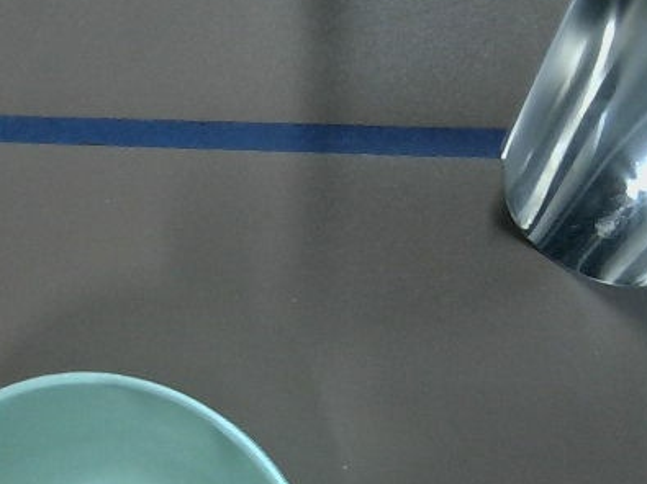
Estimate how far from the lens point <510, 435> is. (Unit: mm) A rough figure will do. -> 230
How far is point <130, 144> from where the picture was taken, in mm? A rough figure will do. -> 251
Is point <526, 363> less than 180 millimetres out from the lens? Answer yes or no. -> no
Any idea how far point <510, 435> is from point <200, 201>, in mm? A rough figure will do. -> 122
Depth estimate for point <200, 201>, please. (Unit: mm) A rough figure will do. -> 246
